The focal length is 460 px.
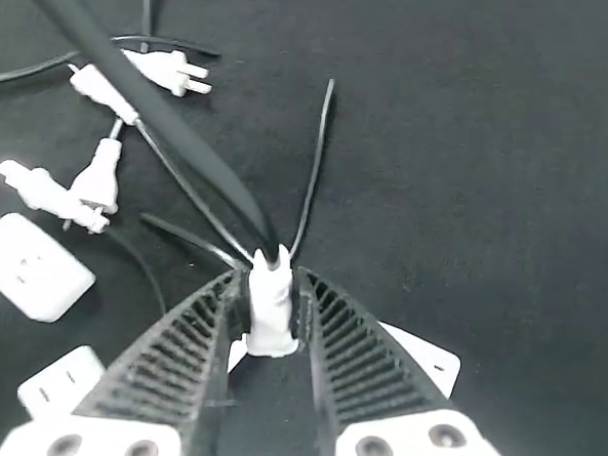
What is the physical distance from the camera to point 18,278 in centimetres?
20.6

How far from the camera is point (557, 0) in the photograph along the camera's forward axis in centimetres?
30.9

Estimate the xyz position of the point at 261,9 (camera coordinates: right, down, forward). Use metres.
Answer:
(-0.026, -0.133, 0.281)

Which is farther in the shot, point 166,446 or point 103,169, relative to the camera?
point 103,169

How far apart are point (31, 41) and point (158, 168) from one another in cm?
10.6

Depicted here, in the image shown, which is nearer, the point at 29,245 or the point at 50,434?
the point at 50,434

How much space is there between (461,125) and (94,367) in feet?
0.765

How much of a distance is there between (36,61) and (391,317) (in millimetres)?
239

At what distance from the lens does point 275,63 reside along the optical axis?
27.3 cm

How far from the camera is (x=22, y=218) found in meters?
0.217

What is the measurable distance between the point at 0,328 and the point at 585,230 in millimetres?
310

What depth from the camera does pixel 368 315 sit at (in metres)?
0.108

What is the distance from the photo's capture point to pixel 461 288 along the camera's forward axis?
0.250 m

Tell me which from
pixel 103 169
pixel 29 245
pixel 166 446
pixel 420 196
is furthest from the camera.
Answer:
pixel 420 196

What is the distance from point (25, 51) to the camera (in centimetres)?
25.8

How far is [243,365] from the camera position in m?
0.228

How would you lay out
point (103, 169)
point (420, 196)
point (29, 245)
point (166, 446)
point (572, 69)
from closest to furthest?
point (166, 446) < point (29, 245) < point (103, 169) < point (420, 196) < point (572, 69)

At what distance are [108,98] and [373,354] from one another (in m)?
0.213

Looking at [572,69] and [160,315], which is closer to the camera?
[160,315]

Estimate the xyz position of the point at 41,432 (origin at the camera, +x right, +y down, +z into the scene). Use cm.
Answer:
(-4.2, 3.2, 7.4)

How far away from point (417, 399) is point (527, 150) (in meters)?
0.234

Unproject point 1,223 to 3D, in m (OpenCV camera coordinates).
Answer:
(-0.139, -0.002, 0.213)

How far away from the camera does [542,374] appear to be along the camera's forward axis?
9.59 inches
